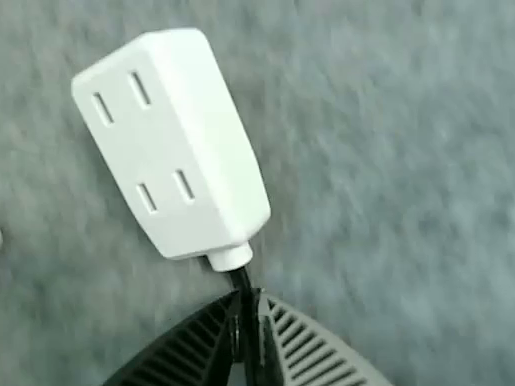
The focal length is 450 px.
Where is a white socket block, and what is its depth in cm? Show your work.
Location: (172, 139)
Endpoints: (128, 43), (235, 268)
Span in the image = sqrt((235 - 128)^2 + (268 - 43)^2) = 249 px
True span ≈ 6.3 cm
Depth = focal length * true span / span in the image = 450 * 6.3 / 249 = 11.4 cm
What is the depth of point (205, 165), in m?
0.114
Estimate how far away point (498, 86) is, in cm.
11.3
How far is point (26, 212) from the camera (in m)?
0.152
